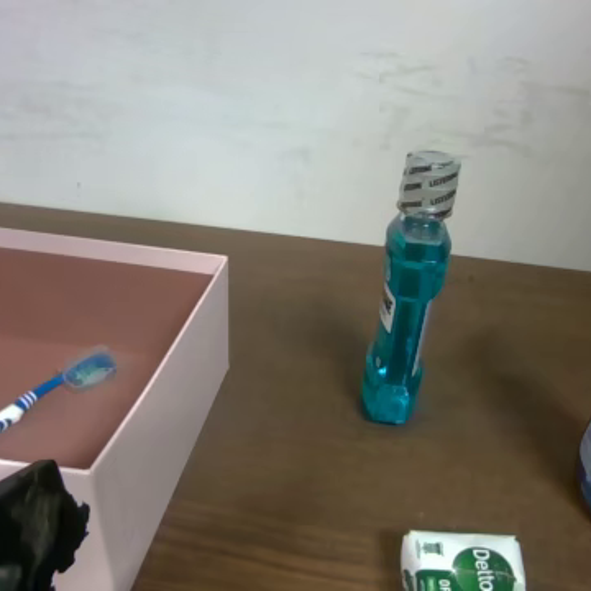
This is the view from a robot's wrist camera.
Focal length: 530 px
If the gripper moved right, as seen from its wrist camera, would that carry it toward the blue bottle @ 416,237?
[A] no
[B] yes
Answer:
B
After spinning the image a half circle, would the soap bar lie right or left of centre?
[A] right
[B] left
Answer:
B
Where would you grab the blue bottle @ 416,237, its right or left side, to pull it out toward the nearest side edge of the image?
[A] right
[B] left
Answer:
A
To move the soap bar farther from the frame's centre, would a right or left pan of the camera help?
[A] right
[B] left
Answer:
B
